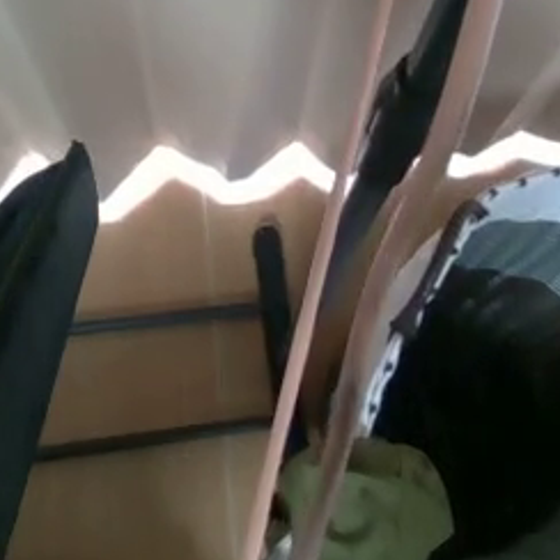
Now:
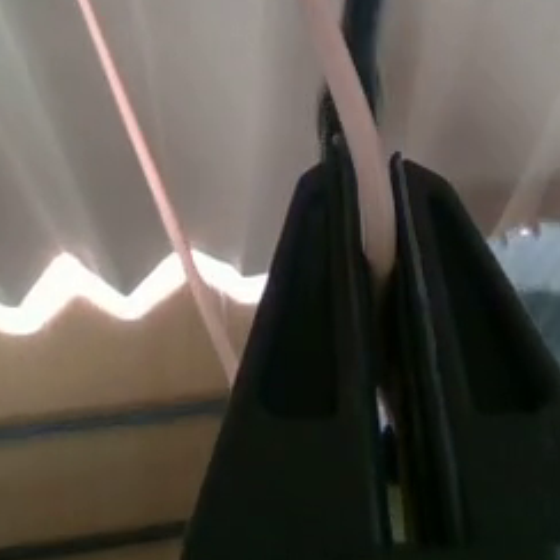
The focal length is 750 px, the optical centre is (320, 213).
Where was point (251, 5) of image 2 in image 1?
out of view
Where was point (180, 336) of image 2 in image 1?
[160, 240]
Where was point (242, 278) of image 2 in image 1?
[227, 182]
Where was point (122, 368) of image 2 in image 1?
[99, 275]
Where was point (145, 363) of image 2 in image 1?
[123, 271]
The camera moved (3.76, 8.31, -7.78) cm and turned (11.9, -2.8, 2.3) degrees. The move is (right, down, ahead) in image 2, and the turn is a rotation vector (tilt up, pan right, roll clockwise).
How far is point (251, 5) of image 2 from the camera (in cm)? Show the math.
Same point in image 1: out of view, so can't triangulate
Estimated depth ~ 75.2 cm
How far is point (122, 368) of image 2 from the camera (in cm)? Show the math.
Same point in image 1: (99, 275)
Lens distortion: small
With the camera's turn undone = (99, 275) rotated by (-11.9, 2.8, -2.3) degrees = (136, 444)
Shift in y = 444 - 368 = 76 px
Pixels from centre = 444 - 213 = 231 px
Depth = (focal length * move down - pixels from centre * move ahead) / shift = (750 * 8.31 - 231 * (-7.78)) / 76 = (6232.5 - (-1797.18)) / 76 = 8029.68 / 76 = 105.7 cm
